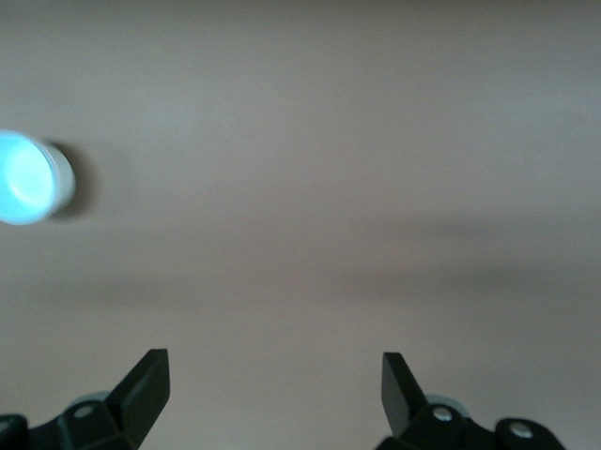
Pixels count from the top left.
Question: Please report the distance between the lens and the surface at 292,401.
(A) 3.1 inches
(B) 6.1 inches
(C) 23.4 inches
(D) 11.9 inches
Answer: C

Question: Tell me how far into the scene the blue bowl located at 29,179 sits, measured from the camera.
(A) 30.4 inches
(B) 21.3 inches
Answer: B

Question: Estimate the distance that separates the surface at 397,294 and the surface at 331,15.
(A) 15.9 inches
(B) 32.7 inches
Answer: A

